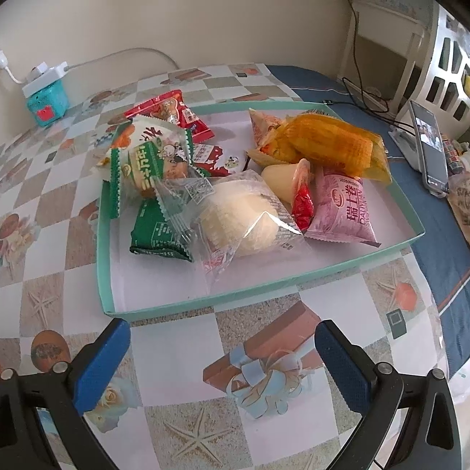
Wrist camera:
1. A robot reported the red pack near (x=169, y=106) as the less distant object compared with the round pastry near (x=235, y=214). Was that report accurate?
No
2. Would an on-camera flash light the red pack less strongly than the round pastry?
Yes
